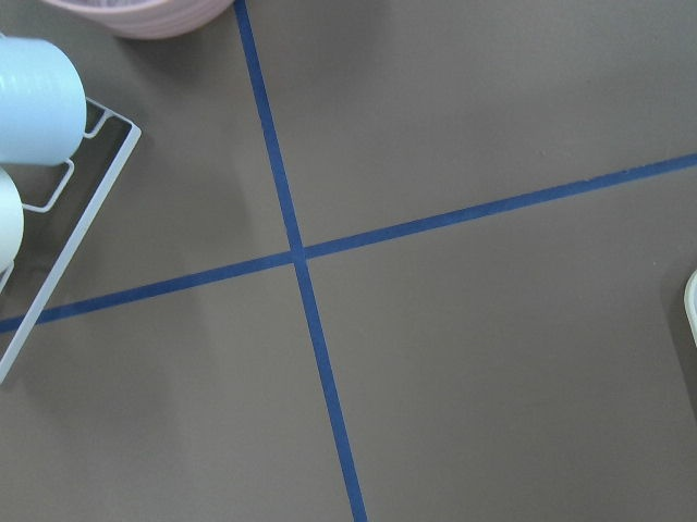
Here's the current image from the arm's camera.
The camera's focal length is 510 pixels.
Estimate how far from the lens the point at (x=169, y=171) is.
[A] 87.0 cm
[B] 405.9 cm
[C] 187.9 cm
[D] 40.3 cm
D
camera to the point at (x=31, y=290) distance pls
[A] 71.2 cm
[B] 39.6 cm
B
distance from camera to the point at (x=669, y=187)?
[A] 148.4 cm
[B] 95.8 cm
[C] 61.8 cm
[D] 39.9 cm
D
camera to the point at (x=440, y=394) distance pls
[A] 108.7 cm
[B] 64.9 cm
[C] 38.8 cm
C
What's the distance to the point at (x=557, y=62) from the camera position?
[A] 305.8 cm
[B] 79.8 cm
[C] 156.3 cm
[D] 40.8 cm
D
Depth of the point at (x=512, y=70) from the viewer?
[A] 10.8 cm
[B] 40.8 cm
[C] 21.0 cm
B
